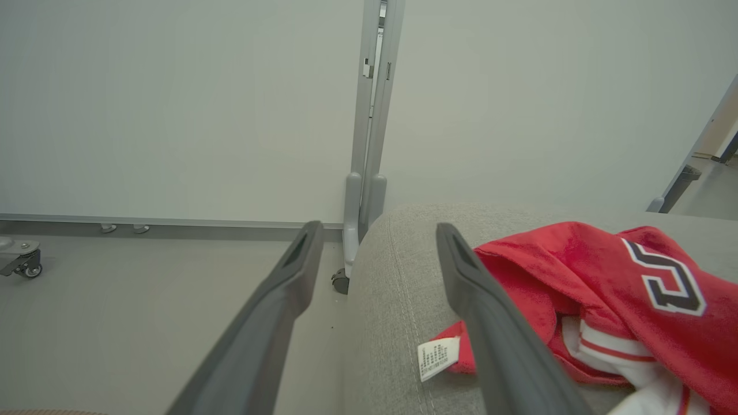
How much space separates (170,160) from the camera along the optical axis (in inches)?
25.51

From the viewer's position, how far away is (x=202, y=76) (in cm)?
57.4

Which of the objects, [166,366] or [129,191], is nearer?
[166,366]

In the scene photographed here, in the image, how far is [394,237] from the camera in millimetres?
339

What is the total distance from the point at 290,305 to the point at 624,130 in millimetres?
1010

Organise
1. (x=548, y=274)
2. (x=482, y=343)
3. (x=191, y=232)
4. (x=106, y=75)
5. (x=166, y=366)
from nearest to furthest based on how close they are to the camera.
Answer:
1. (x=482, y=343)
2. (x=548, y=274)
3. (x=166, y=366)
4. (x=106, y=75)
5. (x=191, y=232)

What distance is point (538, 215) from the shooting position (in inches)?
14.04

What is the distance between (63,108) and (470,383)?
2.861 ft

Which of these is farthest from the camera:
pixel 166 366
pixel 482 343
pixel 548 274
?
pixel 166 366

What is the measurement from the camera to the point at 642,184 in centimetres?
84.4

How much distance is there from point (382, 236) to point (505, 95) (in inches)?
21.00

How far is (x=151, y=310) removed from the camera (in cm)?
56.8

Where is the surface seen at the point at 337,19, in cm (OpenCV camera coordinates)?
(-6.2, -38.1, 55.7)

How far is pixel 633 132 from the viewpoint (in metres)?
0.750

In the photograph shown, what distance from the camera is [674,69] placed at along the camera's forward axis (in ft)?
2.204

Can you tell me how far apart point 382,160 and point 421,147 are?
10.2 centimetres

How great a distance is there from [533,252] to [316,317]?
0.518 meters

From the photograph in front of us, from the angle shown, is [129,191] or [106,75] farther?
[129,191]

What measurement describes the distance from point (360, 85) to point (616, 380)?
61.9cm

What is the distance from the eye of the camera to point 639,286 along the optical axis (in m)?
0.150

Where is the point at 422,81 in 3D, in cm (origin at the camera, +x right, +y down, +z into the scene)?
(12.2, -28.6, 63.1)

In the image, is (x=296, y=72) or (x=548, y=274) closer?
(x=548, y=274)

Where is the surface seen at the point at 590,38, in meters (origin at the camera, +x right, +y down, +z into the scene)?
(0.511, -0.391, 0.619)
